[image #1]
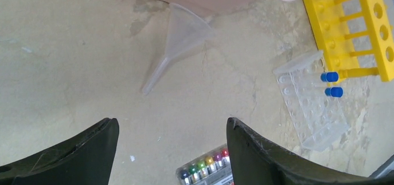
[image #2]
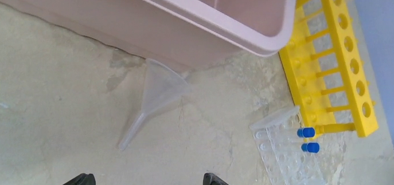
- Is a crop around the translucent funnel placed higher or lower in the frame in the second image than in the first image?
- lower
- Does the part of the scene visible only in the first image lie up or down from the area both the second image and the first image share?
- down
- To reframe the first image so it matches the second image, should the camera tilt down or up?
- up
